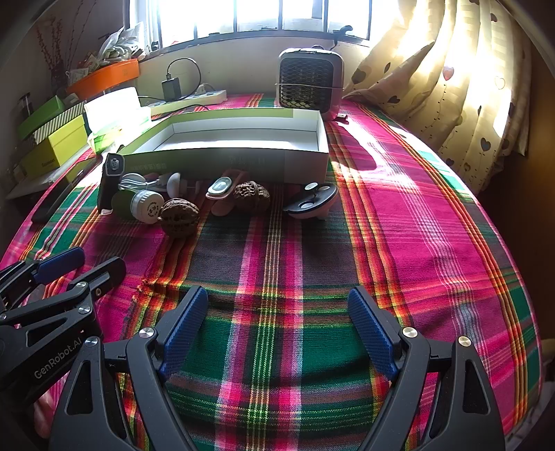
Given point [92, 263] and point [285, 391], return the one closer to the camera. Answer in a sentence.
Pretty sure it's point [285, 391].
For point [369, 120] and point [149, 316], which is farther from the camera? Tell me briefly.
Farther: point [369, 120]
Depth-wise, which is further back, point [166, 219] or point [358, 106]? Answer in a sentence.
Point [358, 106] is farther.
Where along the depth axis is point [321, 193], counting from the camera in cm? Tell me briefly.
15.5 centimetres from the camera.
